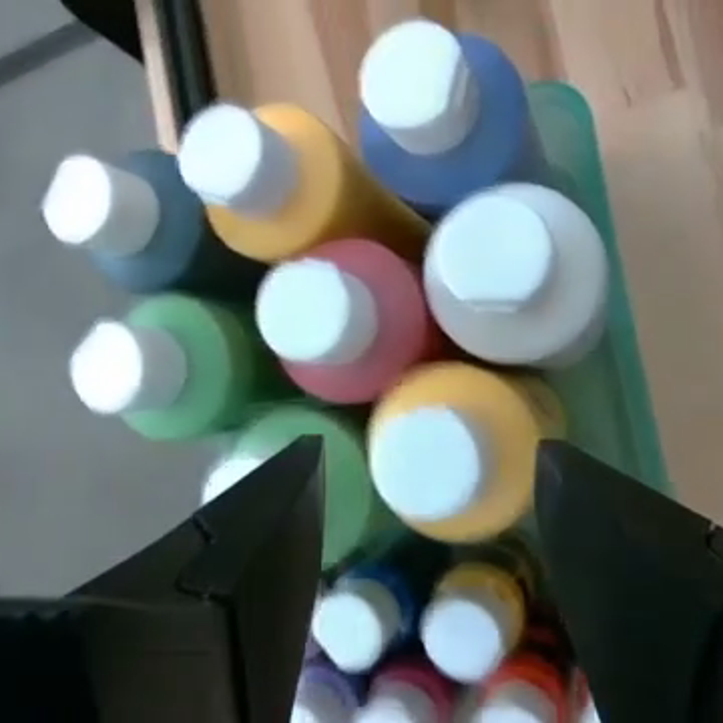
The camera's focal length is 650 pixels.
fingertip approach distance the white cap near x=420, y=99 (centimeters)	7.3
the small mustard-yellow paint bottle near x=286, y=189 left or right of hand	left
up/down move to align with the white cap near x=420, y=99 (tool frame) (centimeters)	up: 6.3
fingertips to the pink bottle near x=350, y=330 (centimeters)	left: 1.6, up: 0.7, forward: 6.5
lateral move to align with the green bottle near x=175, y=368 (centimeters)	left: 7.1
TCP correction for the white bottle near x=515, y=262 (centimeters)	right: 2.2, up: 2.7
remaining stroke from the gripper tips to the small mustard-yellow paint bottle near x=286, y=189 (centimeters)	10.1
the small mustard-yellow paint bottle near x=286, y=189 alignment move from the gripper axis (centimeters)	left: 3.6, up: 3.9
